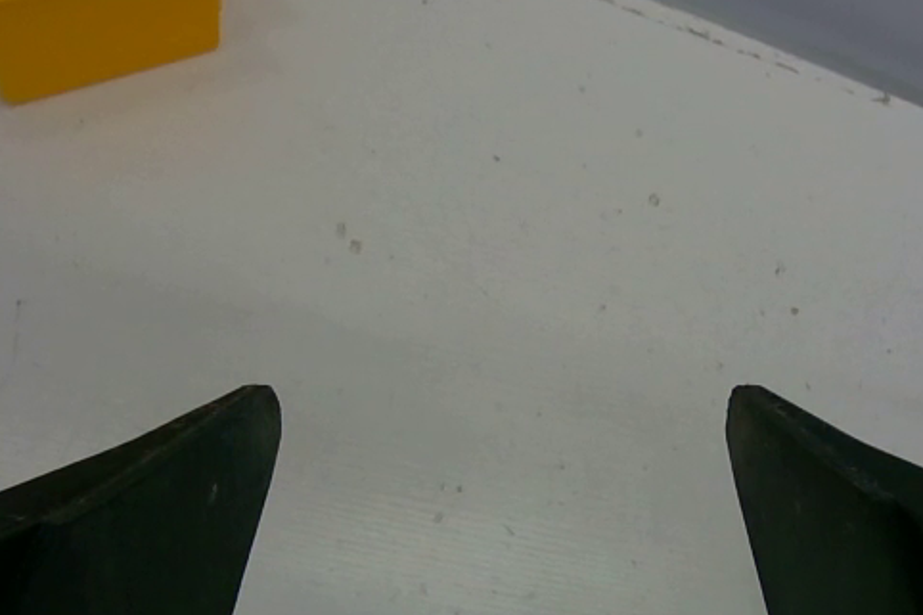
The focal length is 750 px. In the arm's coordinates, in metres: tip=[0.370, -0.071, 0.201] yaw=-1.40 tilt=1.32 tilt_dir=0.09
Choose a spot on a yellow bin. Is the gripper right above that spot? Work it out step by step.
Yellow bin: at (127, 0)
Where the gripper would land: (363, 573)
Offset right in the image ≈ -0.136 m
Offset up in the image ≈ 0.227 m
Image right, in the arm's axes = (cos(yaw), sin(yaw)) = (cos(-1.40), sin(-1.40)) = (0.170, -0.985)
Image up, in the arm's axes = (-sin(yaw), cos(yaw)) = (0.985, 0.170)
Move = offset right × image right + offset up × image up = -0.136 × (0.170, -0.985) + 0.227 × (0.985, 0.170) = (0.200, 0.173) m
Target = tip + move = (0.370, -0.071) + (0.200, 0.173) = (0.570, 0.102) m
Length of the move = √(0.200² + 0.173²) = 0.264 m
Lined up (within 0.02 m)? 0.264 ≥ 0.02, so no
